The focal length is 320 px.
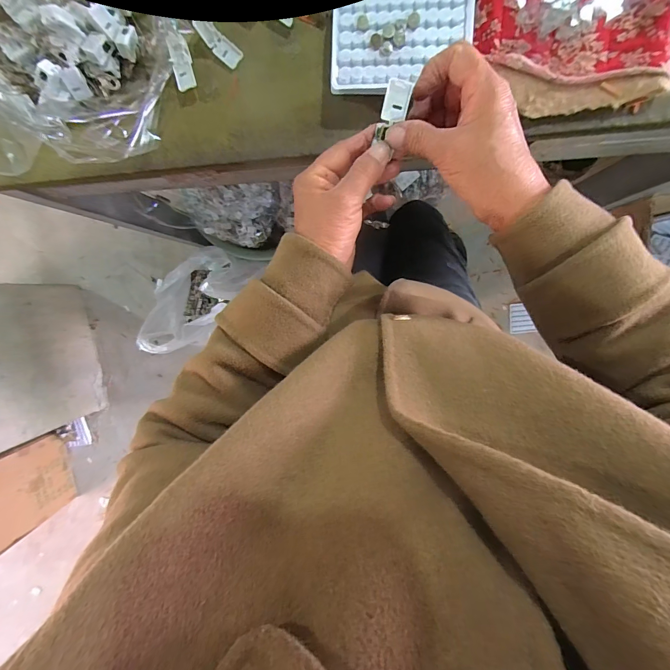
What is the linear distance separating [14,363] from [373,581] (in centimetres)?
113.7

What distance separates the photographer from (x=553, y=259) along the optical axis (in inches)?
9.20

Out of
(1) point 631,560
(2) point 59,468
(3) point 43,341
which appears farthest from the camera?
(2) point 59,468

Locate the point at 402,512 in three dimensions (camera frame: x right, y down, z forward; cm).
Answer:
(2.9, 7.5, 13.8)

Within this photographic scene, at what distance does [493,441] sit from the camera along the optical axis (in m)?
0.177

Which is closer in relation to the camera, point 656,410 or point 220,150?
point 656,410

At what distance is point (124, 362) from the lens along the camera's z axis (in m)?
1.152

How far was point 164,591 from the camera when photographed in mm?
133

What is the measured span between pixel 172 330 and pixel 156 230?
0.243 m

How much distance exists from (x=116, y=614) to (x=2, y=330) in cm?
104.4

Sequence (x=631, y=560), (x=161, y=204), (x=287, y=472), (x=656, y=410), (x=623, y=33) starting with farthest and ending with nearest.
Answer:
(x=161, y=204)
(x=623, y=33)
(x=656, y=410)
(x=287, y=472)
(x=631, y=560)

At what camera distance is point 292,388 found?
215 millimetres

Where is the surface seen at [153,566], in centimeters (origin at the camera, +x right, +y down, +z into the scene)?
(-7.7, 9.8, 13.7)

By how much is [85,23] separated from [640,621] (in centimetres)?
55.6

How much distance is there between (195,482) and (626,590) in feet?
0.552

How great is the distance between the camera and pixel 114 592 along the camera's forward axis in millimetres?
129

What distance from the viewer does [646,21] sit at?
0.291 m

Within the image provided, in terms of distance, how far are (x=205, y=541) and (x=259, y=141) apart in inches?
14.44

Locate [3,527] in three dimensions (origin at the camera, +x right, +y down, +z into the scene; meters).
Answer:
(-0.969, 0.563, 0.949)

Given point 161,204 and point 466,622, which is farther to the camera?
point 161,204

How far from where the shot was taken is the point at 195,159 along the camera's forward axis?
35.7 centimetres

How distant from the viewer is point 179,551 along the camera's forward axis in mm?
143

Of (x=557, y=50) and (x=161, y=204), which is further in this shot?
(x=161, y=204)
